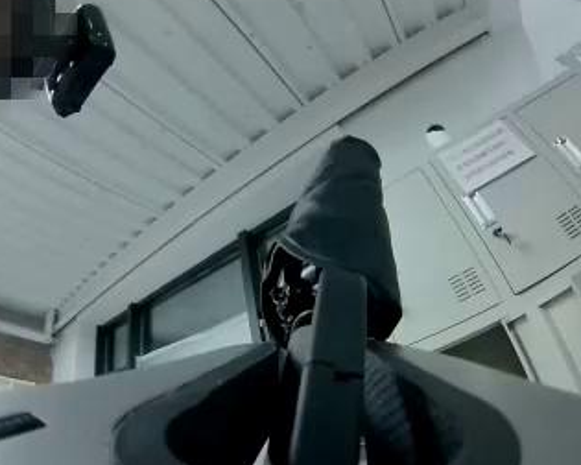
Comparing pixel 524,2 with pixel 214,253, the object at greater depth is pixel 214,253.
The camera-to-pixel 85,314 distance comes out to 9.7 feet.
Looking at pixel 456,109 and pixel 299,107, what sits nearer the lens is pixel 456,109.
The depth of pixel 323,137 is 5.3 feet.
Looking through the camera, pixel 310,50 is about 4.6 feet away.
